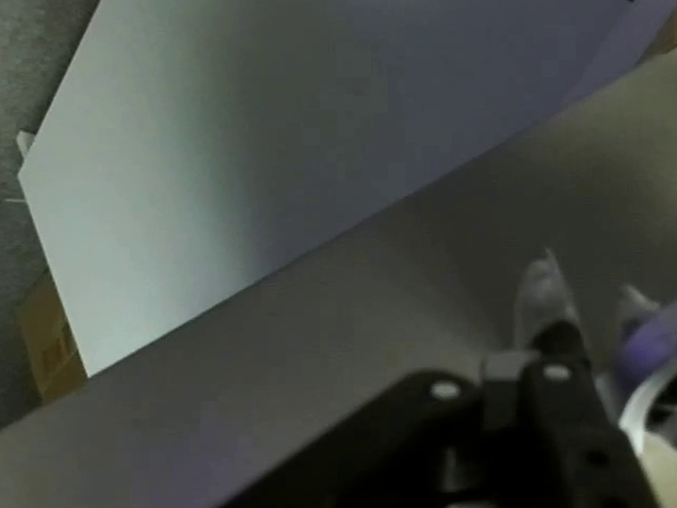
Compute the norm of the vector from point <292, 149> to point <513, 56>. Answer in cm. Around 22.7 cm, point to point.
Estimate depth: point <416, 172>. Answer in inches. I'd say 21.6 in.
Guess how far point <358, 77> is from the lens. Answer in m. Close to 0.608 m.
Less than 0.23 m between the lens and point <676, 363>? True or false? True
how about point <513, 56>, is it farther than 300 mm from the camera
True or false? True
